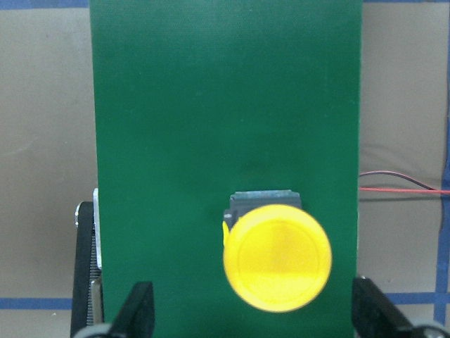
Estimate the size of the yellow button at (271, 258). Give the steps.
True size ≈ 4.6 cm
Edge pixels: (223, 258), (331, 258)
Apparent size = 331 - 223 = 108 px
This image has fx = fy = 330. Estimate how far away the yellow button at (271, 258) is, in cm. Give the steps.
Depth = focal length · true size / apparent size = 330 · 4.6 / 108 = 14.1 cm
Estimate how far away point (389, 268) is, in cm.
26.5
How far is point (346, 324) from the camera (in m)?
0.193
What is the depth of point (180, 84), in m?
0.180
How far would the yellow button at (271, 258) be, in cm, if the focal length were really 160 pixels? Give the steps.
Depth = focal length · true size / apparent size = 160 · 4.6 / 108 = 6.8 cm
